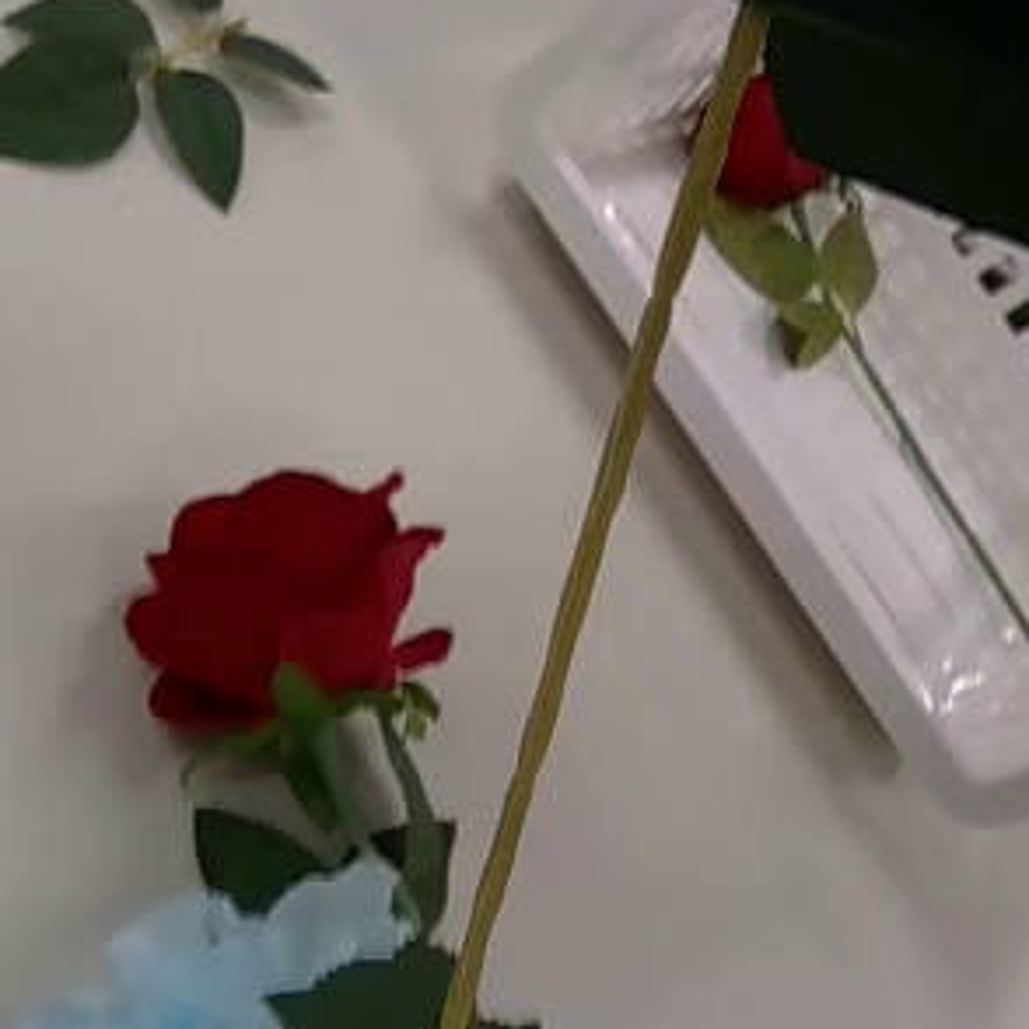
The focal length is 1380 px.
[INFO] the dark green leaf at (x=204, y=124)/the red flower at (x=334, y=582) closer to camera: red flower
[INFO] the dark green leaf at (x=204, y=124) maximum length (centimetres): 5
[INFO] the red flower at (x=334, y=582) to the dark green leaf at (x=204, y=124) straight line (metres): 0.21
